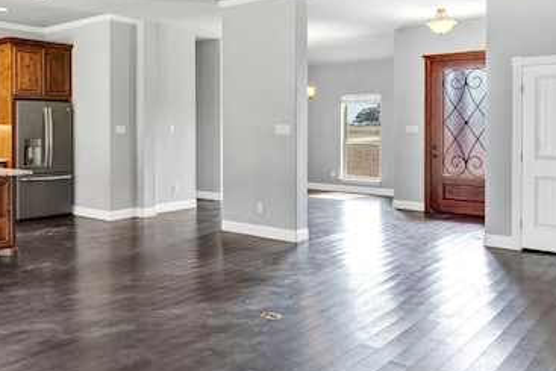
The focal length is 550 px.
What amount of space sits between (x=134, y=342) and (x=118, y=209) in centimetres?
460

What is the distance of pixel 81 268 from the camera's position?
4.94 metres

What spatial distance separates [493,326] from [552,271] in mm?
1806

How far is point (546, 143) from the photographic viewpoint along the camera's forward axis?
5899 millimetres

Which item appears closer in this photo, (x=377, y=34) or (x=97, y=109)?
(x=97, y=109)

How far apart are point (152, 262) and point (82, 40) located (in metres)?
4.12

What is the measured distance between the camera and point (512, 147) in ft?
19.9

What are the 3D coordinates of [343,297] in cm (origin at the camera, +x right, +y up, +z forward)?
(48, -84, 435)

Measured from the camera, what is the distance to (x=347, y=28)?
8.56 metres

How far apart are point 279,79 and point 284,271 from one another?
90.1 inches

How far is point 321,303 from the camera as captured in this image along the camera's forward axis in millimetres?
4185

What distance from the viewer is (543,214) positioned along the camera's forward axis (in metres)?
5.98

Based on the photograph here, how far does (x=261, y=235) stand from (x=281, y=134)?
1.22m

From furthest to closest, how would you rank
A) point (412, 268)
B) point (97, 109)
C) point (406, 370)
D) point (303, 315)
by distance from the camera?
point (97, 109) > point (412, 268) > point (303, 315) > point (406, 370)

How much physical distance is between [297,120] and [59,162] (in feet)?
12.1

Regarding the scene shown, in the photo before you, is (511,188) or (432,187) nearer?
(511,188)

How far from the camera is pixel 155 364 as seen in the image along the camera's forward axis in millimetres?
3029

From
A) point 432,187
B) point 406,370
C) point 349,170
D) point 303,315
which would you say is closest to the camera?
point 406,370

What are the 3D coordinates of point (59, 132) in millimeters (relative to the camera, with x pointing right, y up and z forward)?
(-3151, 759, 7627)

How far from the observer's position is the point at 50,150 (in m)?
7.48

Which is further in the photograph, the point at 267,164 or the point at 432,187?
the point at 432,187

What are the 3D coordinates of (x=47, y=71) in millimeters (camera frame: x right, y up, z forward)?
(-3302, 1623, 7483)

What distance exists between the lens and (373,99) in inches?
456
